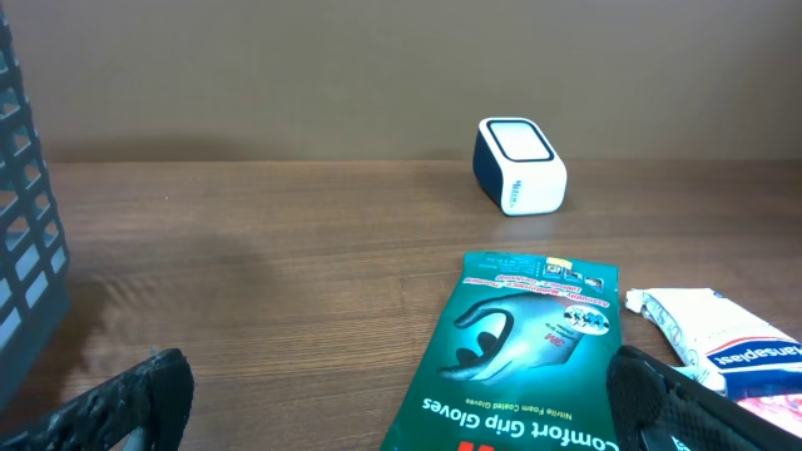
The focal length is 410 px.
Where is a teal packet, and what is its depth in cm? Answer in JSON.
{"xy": [508, 390], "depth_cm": 26.6}
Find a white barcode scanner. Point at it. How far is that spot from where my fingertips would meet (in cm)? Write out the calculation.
Where the fingertips would meet: at (399, 370), depth ~ 9.5 cm
White barcode scanner: at (519, 168), depth ~ 48.6 cm
Ahead = object depth - fingertip depth = 48.6 - 9.5 = 39.1 cm
Right of the fingertips ~ 13.9 cm
Down from the fingertips ~ -10.3 cm
Total distance = sqrt(ahead**2 + right**2 + down**2) = sqrt(39.1**2 + 13.9**2 + (-10.3)**2) = 42.8 cm
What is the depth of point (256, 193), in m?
0.515
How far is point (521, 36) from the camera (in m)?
0.563
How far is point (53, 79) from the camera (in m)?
0.502
